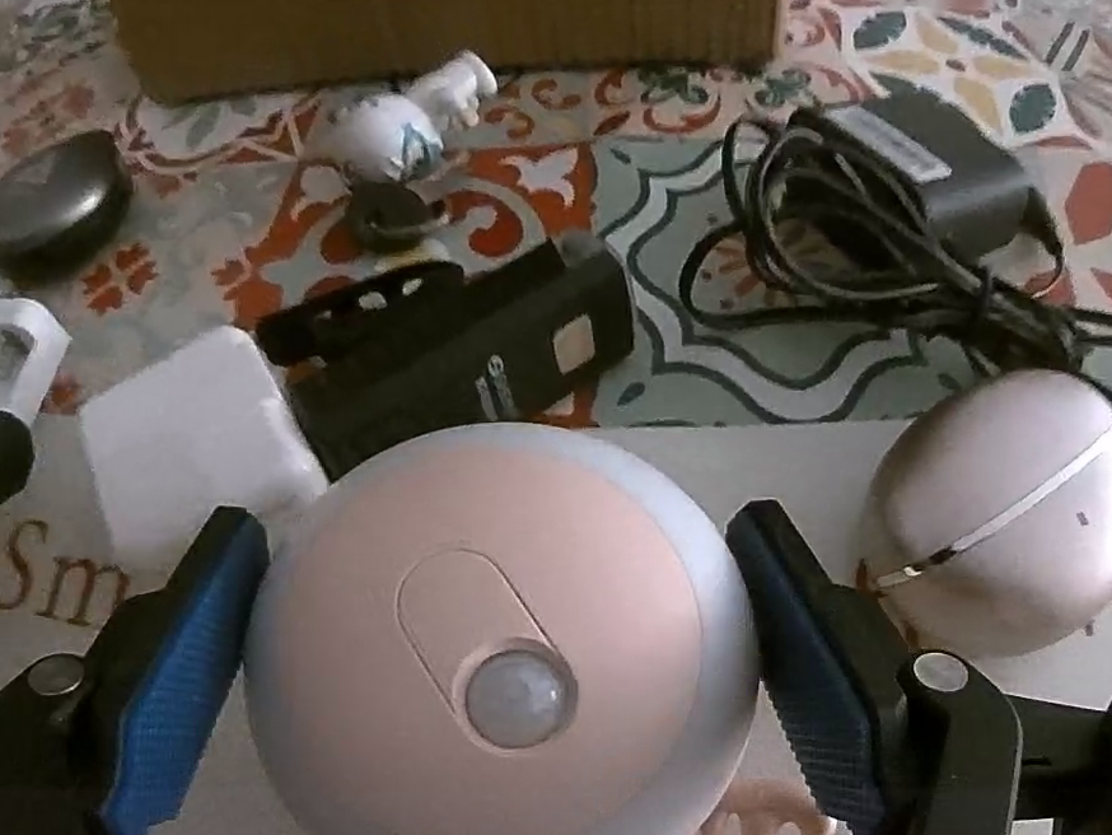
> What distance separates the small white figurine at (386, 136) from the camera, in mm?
Somewhere near 208 millimeters.
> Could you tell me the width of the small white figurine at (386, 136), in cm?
Something like 2.5 centimeters.
